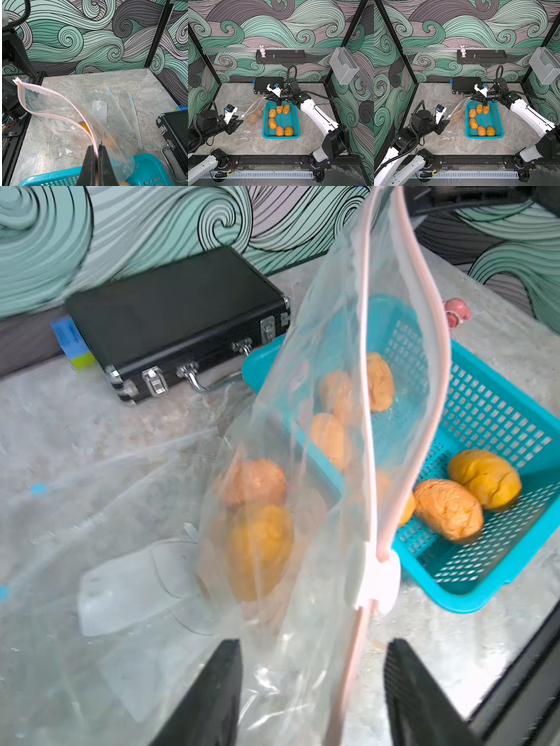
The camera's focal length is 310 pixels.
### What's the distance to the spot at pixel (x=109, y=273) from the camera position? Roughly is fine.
55 centimeters.

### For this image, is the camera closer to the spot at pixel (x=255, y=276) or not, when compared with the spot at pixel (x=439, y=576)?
No.

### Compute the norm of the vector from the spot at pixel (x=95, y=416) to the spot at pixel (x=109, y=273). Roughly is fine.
24 centimeters.

